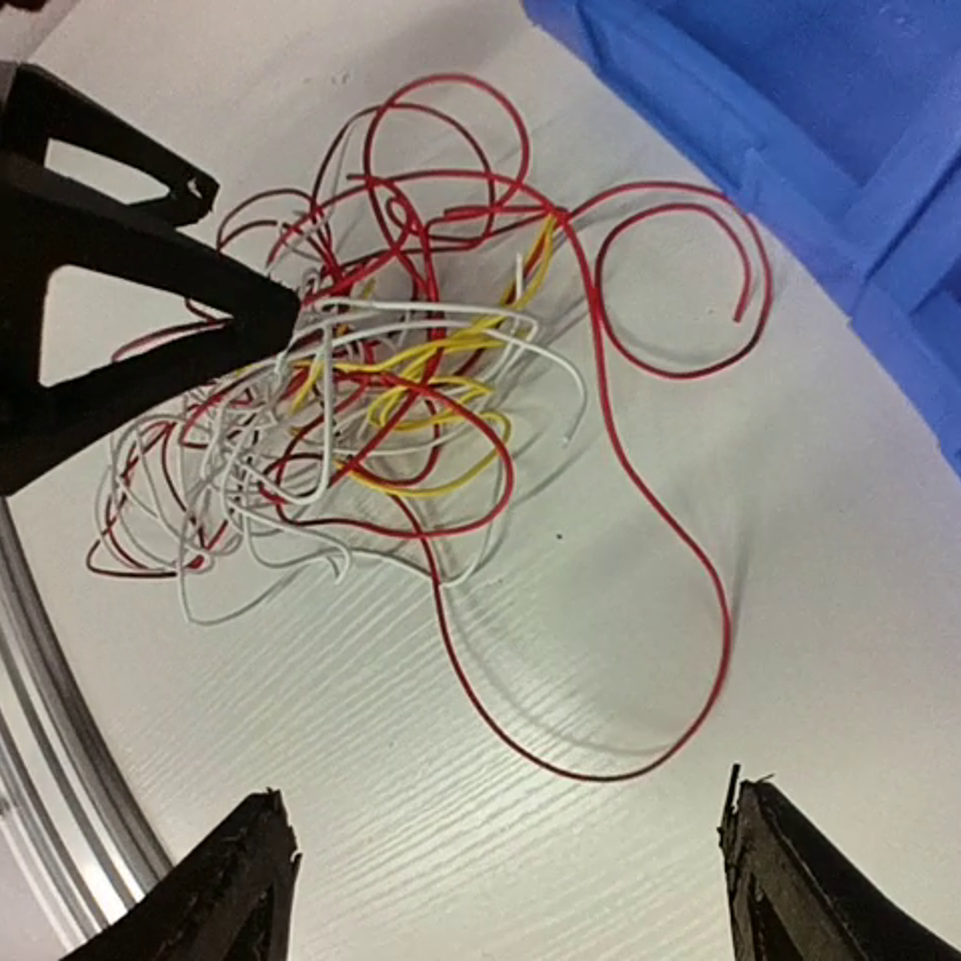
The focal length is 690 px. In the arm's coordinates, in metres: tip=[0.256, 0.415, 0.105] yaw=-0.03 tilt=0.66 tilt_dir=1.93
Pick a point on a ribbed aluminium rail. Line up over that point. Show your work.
Ribbed aluminium rail: at (5, 661)
Going straight down, the gripper lands at: (608, 706)
Gap right in the picture ≈ -0.283 m
Gap up in the picture ≈ -0.006 m (measured in the arm's xy plane; from this camera angle, the point appears above the landing spot)
Picture right, in the arm's axes = (cos(yaw), sin(yaw)) = (cos(-0.03), sin(-0.03)) = (1.000, -0.030)
Picture up, in the arm's axes = (-sin(yaw), cos(yaw)) = (0.030, 1.000)
Move = gap right × picture right + gap up × picture up = -0.283 × (1.000, -0.030) + (-0.006) × (0.030, 1.000) = (-0.283, 0.002) m
New position = tip + move = (0.256, 0.415) + (-0.283, 0.002) = (-0.027, 0.417) m
Distance to move = √((-0.283)² + 0.002²) = 0.283 m
Lined up before moving (within 0.02 m)? 0.283 ≥ 0.02, so no
